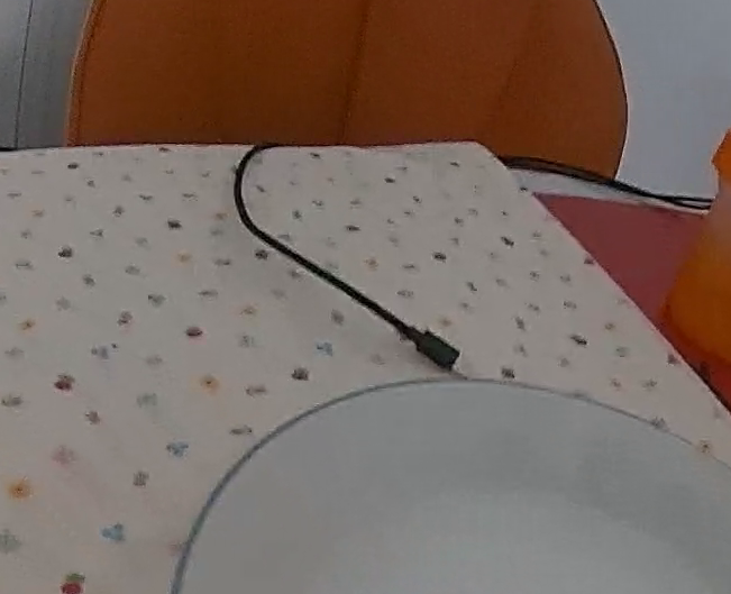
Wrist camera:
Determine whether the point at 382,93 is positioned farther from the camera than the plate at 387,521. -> Yep.
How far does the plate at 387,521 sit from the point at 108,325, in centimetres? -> Approximately 14.4 centimetres.
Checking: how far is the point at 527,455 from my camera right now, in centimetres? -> Approximately 26.0 centimetres.
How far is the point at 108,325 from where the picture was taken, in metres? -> Approximately 0.313 metres.
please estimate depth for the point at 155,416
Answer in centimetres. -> Approximately 27.6 centimetres.
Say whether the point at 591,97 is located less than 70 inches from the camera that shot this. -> Yep.
